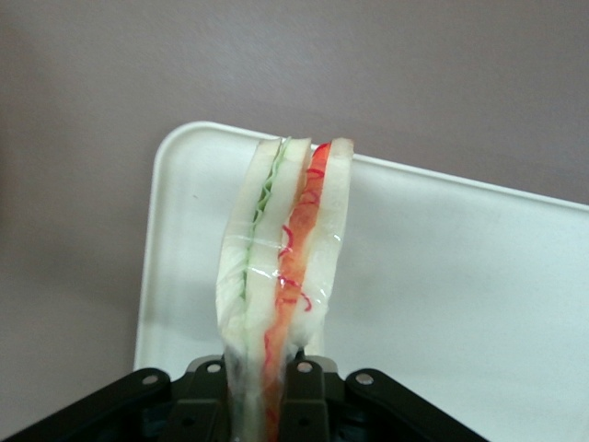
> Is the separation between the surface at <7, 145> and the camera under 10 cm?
no
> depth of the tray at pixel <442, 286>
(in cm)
Around 25.7 cm.
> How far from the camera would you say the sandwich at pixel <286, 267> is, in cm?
It's 13.2 cm away.
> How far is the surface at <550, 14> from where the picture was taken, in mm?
Approximately 212 mm.
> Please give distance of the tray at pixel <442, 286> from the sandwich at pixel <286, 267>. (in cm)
It's about 16.8 cm.
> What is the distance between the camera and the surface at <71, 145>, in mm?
The depth is 239 mm.
